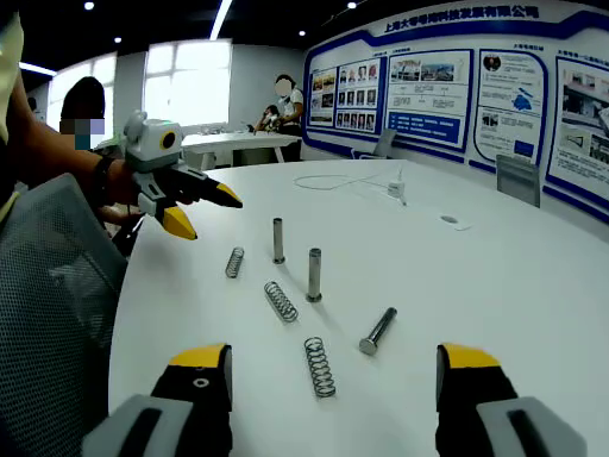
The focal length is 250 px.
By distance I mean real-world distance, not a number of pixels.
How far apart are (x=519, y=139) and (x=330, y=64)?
3.24 metres

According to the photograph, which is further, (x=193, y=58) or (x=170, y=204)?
(x=193, y=58)

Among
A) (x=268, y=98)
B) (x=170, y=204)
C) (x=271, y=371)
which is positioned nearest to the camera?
(x=271, y=371)

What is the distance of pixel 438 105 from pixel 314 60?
115.60 inches

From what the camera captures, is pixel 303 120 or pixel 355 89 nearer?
pixel 355 89

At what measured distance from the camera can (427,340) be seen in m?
0.20

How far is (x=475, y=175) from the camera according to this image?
73.31 inches

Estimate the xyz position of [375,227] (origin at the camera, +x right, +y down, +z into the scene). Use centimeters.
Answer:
(12.5, -0.1, 43.4)

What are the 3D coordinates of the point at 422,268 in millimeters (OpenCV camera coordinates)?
(161, 55, 313)

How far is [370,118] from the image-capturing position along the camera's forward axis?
2.98 meters

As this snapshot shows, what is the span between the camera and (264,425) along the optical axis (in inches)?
5.22

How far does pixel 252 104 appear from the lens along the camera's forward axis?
4153 millimetres

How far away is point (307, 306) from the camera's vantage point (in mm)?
252

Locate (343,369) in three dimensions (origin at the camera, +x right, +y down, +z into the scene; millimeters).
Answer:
(28, 115, 179)

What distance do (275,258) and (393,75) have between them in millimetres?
3009

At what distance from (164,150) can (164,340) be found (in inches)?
8.65

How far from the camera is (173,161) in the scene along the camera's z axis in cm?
30.1

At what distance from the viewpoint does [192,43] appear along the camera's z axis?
10.499 ft

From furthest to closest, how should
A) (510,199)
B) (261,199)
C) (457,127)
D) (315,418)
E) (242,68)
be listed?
(242,68) > (457,127) > (510,199) > (261,199) > (315,418)

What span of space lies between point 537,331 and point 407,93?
2843 millimetres

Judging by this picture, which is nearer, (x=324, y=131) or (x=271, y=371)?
(x=271, y=371)

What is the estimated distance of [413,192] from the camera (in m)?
0.67

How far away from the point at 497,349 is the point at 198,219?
504mm
